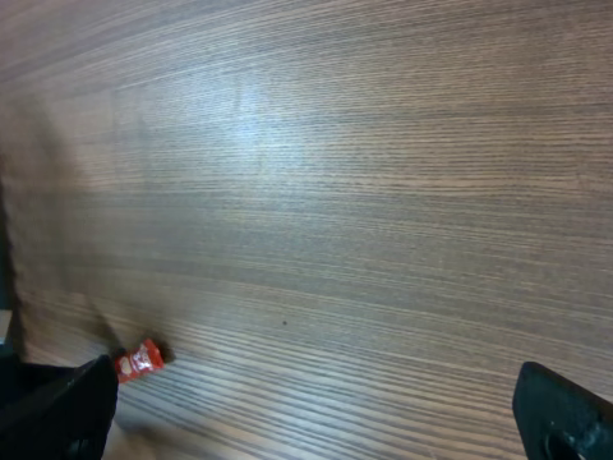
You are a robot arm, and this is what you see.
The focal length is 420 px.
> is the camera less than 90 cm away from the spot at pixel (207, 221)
Yep.
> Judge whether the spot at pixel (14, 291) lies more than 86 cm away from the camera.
Nope.
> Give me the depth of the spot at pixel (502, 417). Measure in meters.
0.275 m from the camera.
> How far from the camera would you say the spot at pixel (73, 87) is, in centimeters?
I'd estimate 44.7 cm.
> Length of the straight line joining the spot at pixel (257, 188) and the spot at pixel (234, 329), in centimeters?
Straight line: 12.9 cm.
